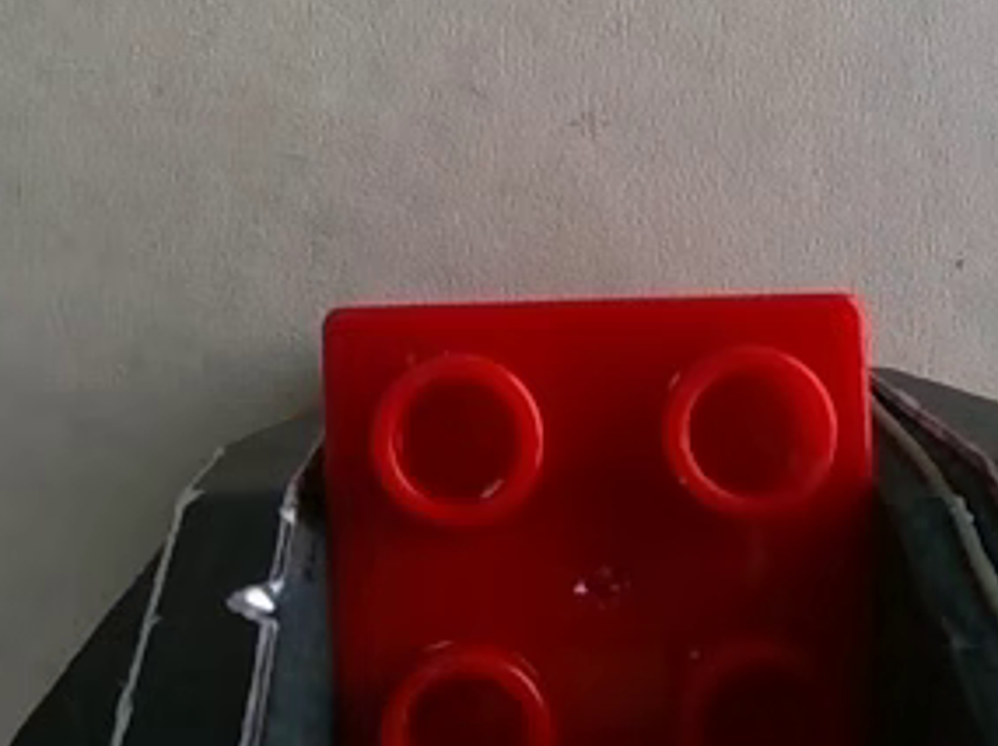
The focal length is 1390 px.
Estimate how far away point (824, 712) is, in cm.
7.6
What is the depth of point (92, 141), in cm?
11.1
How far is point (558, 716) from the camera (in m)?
0.077
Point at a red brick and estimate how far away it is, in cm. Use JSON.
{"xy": [597, 572], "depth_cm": 7.8}
